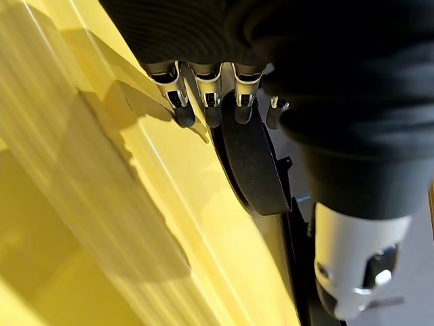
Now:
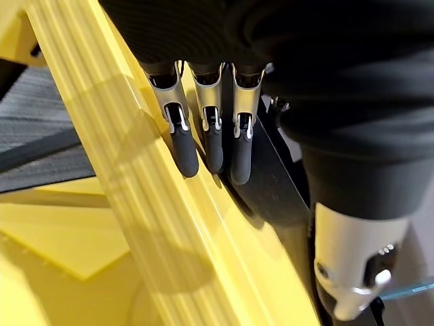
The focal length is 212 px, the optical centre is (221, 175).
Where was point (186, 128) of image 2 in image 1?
moved
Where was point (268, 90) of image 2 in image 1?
on the gripper
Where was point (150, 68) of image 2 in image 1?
on the gripper
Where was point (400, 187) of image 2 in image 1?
on the gripper
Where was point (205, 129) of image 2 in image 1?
moved
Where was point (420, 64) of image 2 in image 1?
on the gripper
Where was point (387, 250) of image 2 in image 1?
on the gripper
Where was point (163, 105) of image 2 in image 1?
moved
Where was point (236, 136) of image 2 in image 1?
moved
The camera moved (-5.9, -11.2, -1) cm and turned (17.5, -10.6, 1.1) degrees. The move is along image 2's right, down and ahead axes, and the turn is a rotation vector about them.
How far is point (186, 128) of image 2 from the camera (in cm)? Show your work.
Same point in image 1: it moved, so can't triangulate
Depth: about 11.7 cm
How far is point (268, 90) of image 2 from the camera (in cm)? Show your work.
Same point in image 1: it moves with the camera, so can't triangulate
Depth: about 6.3 cm
